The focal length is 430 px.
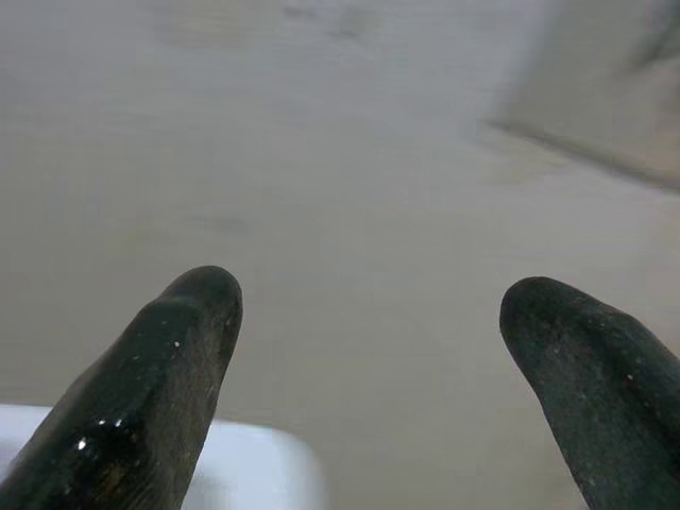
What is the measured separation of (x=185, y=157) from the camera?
1.144 ft

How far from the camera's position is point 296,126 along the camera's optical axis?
0.350 meters

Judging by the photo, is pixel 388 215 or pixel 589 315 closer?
pixel 589 315

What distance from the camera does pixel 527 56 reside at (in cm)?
34.5

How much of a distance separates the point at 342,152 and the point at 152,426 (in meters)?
0.331

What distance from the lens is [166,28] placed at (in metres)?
0.296

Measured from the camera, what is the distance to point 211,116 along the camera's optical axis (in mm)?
334

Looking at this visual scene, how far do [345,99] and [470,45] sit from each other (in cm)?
10.5

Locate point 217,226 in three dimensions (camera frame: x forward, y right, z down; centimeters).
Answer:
(38.8, -11.5, -2.5)

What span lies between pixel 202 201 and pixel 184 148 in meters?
0.049

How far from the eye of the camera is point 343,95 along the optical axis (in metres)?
0.342

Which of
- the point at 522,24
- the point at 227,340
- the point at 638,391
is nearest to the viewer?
the point at 638,391

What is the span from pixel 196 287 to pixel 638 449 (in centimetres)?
7.9

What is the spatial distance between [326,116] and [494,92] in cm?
14.3

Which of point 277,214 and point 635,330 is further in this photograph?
point 277,214

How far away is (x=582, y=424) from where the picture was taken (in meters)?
0.074

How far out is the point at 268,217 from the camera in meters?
0.392

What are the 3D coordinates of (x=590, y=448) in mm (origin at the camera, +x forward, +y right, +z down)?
(72, 41, 33)

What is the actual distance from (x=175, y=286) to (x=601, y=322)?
79mm

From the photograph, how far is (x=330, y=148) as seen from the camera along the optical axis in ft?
1.198

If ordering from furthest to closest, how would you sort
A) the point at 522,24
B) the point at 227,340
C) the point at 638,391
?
the point at 522,24, the point at 227,340, the point at 638,391

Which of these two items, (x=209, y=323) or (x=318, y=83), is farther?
(x=318, y=83)

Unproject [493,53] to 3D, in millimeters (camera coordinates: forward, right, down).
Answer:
(341, 119, -161)
